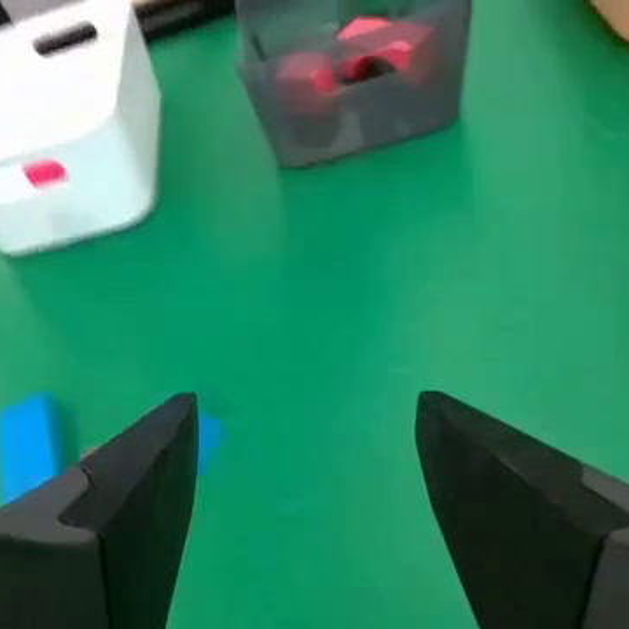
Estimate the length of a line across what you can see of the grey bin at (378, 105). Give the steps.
Real size: about 12.2 cm
Edge pixels: (245, 82), (462, 82)
Apparent size = 462 - 245 = 217 px
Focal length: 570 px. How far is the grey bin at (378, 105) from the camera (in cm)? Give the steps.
Distance = focal length * real size / apparent size = 570 * 12.2 / 217 = 32.0 cm
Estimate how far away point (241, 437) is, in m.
0.26
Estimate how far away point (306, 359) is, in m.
0.27
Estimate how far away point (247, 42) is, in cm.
37.9
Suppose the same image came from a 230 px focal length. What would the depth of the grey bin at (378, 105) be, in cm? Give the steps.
Distance = focal length * real size / apparent size = 230 * 12.2 / 217 = 12.9 cm
